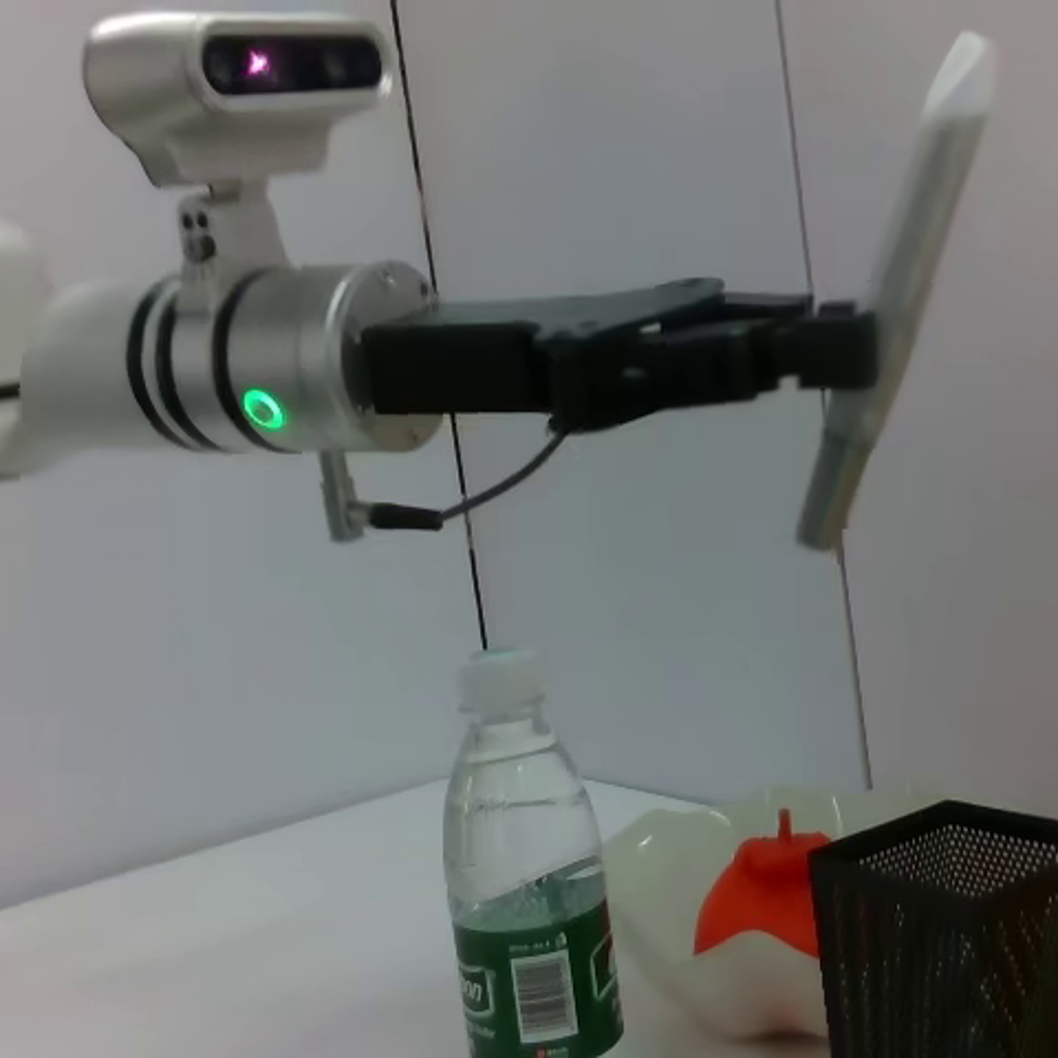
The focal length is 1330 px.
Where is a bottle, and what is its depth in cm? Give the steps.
Pixel: (523, 847)
Edge pixels: (447, 865), (600, 847)
Apparent size = √((600 - 447)² + (865 - 847)²) = 154 px
Actual size ≈ 5.7 cm
Distance from the camera = focal length · actual size / apparent size = 1330 · 5.7 / 154 = 49.2 cm
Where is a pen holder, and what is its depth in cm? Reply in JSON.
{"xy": [968, 946], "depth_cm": 38.4}
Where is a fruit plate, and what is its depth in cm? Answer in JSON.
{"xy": [752, 986], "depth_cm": 52.0}
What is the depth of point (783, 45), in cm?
73.9
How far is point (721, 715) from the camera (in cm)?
87.2
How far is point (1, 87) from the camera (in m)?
0.882
